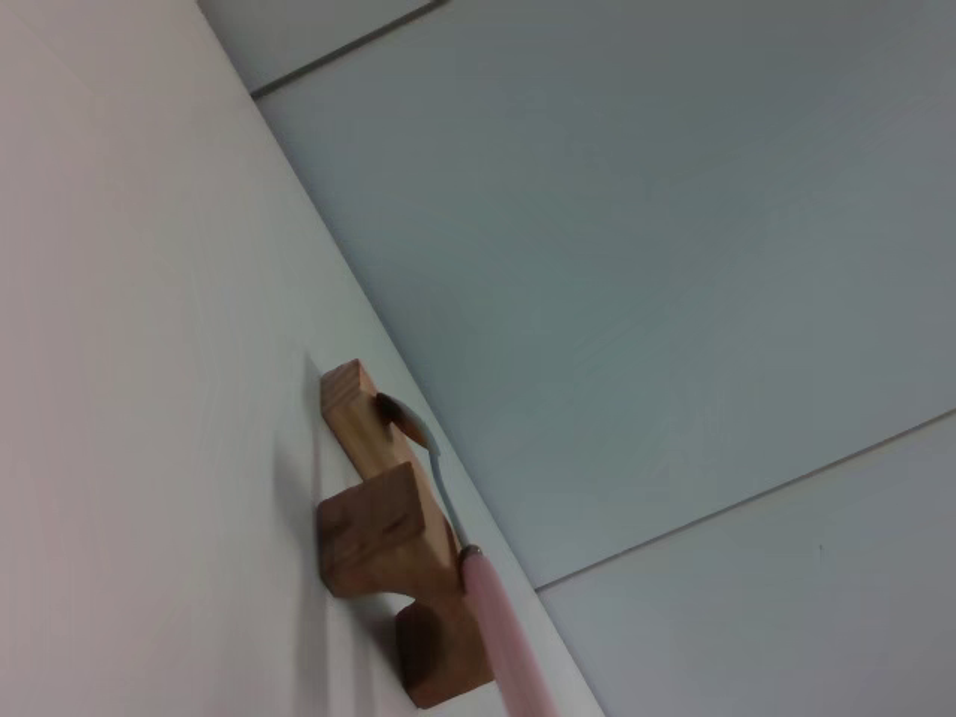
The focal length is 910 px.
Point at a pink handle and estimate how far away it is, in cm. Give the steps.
Location: (516, 668)
Edges: (485, 646), (522, 631)
Size in pixels = √((522 − 485)² + (646 − 631)²) = 40 px
Real size ≈ 1.0 cm
Depth = focal length × real size / size in pixels = 910 × 1.0 / 40 = 22.8 cm
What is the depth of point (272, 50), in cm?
54.9
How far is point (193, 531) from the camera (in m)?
0.178
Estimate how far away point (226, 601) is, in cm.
17.7
